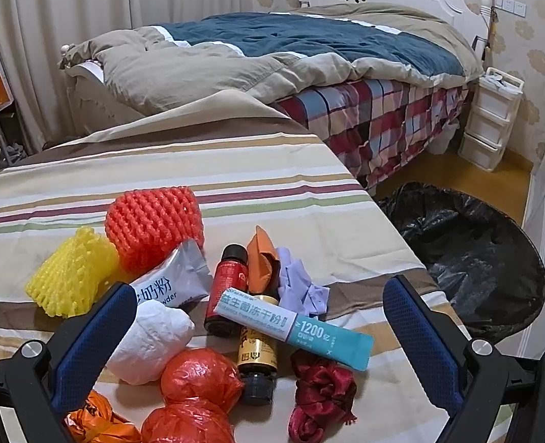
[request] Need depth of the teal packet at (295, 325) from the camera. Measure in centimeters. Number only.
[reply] 17.1
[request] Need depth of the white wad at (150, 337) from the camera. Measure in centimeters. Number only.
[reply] 15.1
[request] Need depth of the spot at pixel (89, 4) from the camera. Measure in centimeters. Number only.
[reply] 128.8
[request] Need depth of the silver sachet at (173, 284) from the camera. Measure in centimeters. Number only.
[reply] 20.2
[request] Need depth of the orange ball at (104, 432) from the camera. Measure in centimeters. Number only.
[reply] 11.0
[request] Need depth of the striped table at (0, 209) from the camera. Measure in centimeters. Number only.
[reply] 27.7
